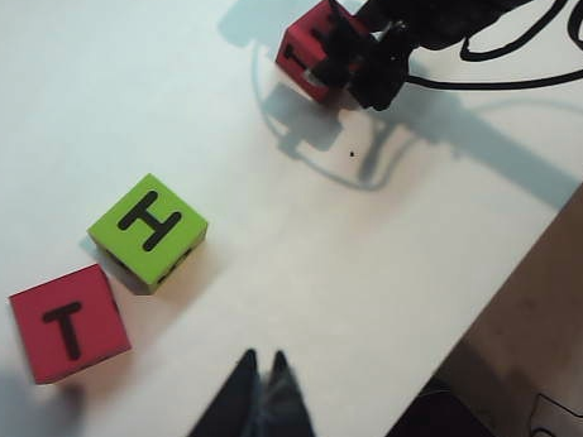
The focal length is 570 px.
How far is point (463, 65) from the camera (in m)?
0.518
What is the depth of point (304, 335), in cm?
40.0
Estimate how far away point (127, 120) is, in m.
0.428
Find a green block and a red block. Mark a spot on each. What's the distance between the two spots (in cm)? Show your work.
Green block: pixel (147, 230), depth ≈ 35.4 cm
Red block: pixel (70, 322), depth ≈ 32.5 cm
Gap in the image plane ≈ 5.9 cm
Depth gap = 35.4 - 32.5 = 2.9 cm
Straight-line distance = √(gap in the image plane² + depth gap²) = √(5.9² + 2.9²) = 6.6 cm
